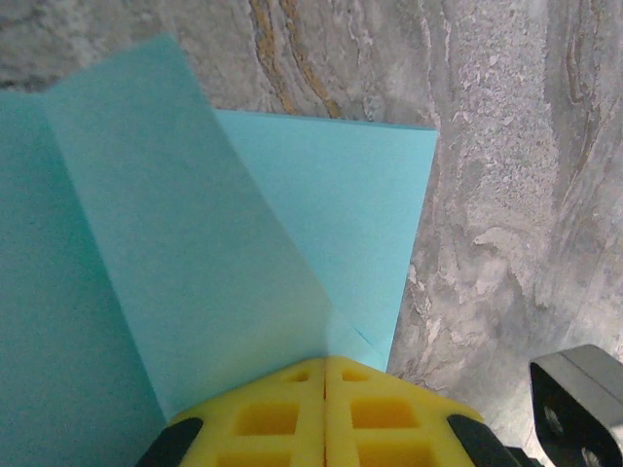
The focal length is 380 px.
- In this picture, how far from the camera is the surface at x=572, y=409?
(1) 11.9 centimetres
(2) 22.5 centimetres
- (1)
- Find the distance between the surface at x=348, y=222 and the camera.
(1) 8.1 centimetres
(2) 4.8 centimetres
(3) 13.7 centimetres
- (1)
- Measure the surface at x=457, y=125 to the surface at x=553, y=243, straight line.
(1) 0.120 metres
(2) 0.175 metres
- (1)
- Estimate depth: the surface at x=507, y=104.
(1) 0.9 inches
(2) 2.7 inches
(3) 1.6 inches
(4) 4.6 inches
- (4)
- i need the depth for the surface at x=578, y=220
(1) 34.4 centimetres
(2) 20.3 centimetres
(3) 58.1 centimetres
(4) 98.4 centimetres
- (2)
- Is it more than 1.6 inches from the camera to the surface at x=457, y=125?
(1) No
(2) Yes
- (2)
